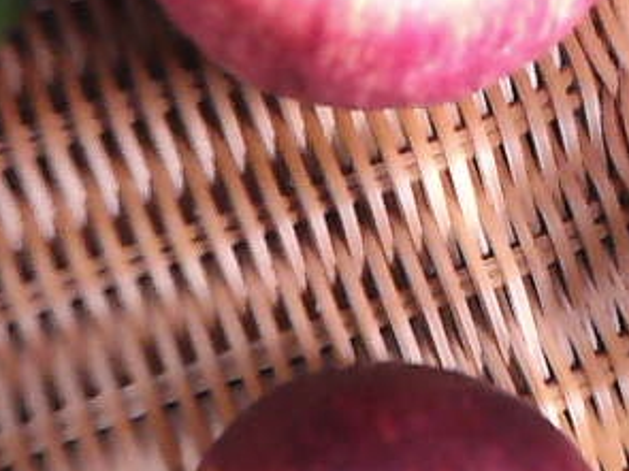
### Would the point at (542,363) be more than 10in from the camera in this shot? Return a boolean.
False

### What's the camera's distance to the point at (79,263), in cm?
16.1cm, roughly.

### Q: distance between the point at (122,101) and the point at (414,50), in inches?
About 2.6in, straight-line.

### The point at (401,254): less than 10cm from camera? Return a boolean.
False

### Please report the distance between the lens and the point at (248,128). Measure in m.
Close to 0.166m.

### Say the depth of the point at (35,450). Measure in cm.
Depth: 15.8cm.

